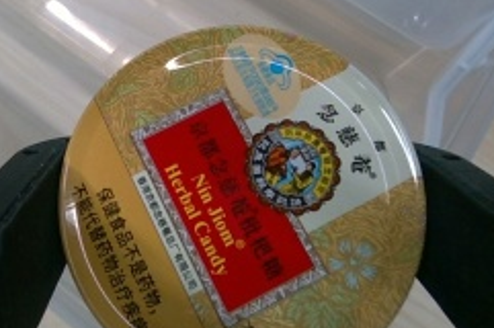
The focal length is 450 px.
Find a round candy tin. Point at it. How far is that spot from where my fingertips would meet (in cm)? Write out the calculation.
Where the fingertips would meet: at (223, 157), depth ~ 11.2 cm
Round candy tin: at (244, 189), depth ~ 7.8 cm
Ahead = object depth - fingertip depth = 7.8 - 11.2 = -3.4 cm
Right of the fingertips ~ 0.1 cm
Down from the fingertips ~ 0.4 cm
Straight-line distance = sqrt(ahead**2 + right**2 + down**2) = sqrt((-3.4)**2 + 0.1**2 + 0.4**2) = 3.4 cm
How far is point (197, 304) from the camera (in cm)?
7.4
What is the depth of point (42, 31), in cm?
25.9
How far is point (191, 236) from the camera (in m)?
0.077
